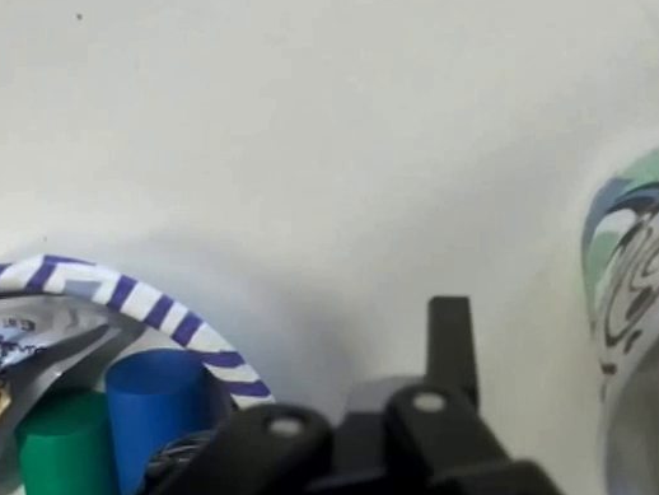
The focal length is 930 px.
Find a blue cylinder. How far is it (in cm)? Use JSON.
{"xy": [155, 381], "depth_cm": 27.3}
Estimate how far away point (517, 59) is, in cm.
25.9
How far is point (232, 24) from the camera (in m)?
0.255
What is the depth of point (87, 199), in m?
0.274
